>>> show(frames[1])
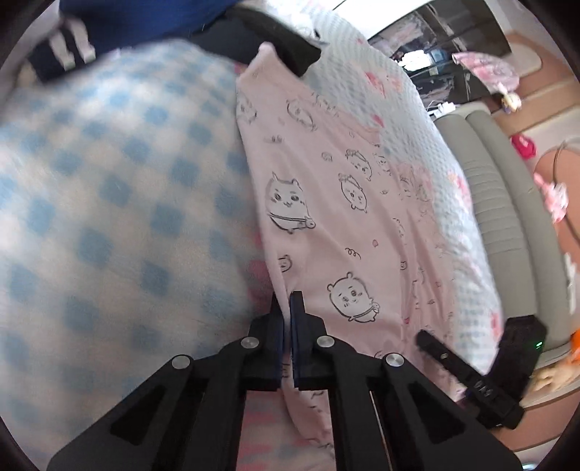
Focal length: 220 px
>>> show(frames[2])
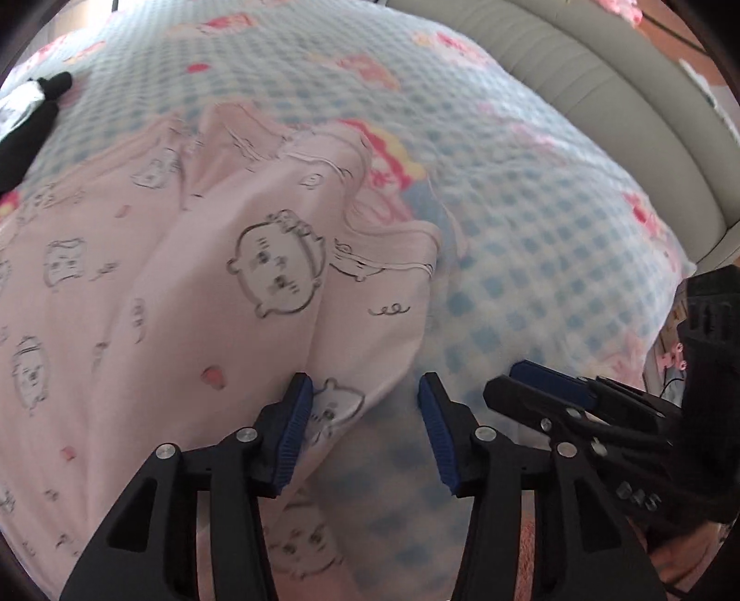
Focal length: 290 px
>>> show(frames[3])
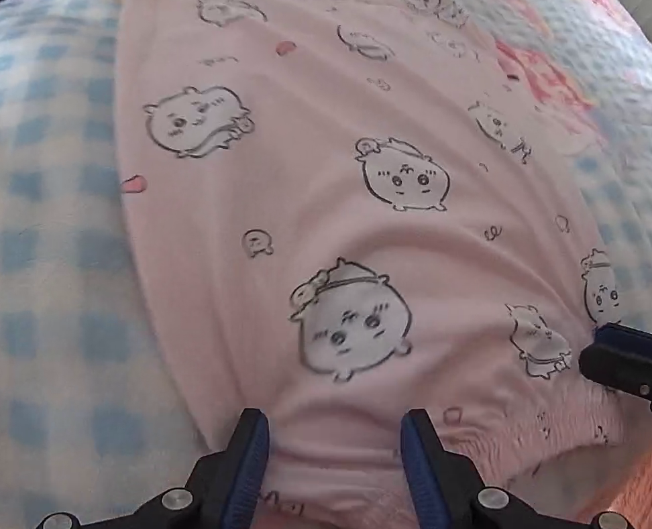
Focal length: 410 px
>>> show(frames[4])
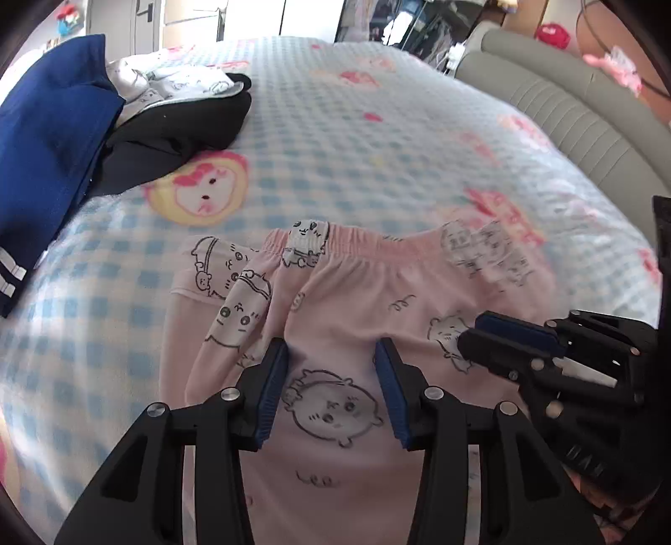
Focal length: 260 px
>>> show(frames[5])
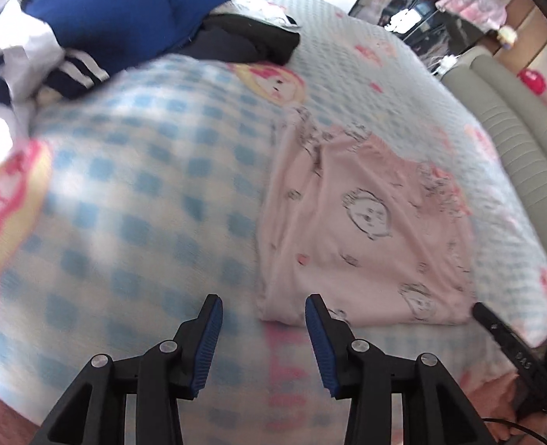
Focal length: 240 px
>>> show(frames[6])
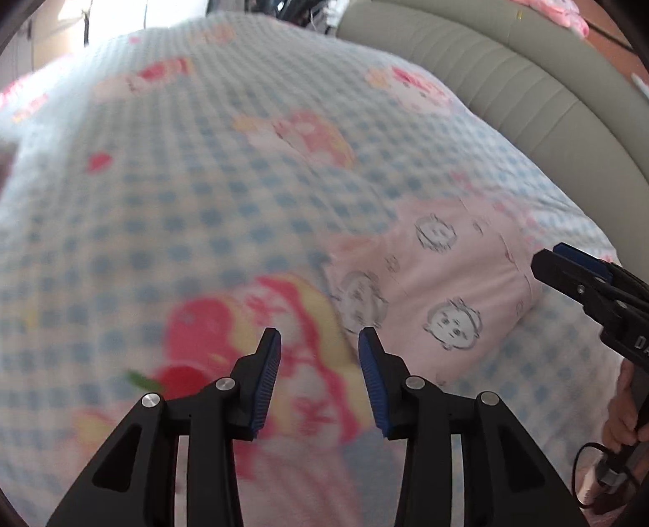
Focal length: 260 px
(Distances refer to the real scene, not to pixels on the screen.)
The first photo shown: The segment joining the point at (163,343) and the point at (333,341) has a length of seven centimetres.
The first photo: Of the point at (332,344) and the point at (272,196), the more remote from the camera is the point at (272,196).
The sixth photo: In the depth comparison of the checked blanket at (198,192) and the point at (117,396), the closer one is the point at (117,396).
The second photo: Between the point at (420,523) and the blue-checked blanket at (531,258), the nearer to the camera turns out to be the point at (420,523).
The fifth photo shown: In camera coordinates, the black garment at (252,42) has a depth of twenty-five centimetres.
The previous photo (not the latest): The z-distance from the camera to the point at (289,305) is thirteen centimetres.
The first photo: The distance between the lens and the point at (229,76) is fifteen centimetres.
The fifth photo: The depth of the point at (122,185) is eleven centimetres.
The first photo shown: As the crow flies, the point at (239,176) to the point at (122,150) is seven centimetres.
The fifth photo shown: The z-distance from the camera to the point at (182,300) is eleven centimetres.
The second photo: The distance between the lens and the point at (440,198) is twenty-two centimetres.
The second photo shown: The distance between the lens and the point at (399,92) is thirty-four centimetres.
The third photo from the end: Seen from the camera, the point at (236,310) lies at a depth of eleven centimetres.
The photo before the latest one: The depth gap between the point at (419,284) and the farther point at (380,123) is sixteen centimetres.
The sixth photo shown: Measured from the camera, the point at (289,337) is fifteen centimetres away.
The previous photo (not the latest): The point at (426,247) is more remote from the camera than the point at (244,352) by eight centimetres.
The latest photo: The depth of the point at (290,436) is eleven centimetres.
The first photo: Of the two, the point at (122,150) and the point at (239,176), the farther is the point at (239,176).
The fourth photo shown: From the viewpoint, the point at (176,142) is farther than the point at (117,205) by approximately three centimetres.
